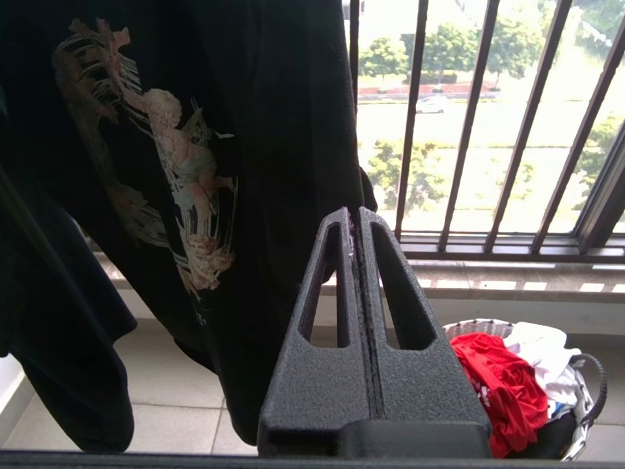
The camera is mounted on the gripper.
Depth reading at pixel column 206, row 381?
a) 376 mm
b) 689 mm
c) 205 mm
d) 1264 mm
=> d)
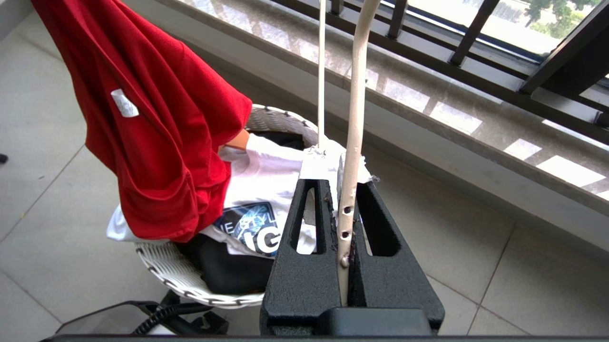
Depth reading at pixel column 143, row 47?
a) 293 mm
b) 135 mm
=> a)
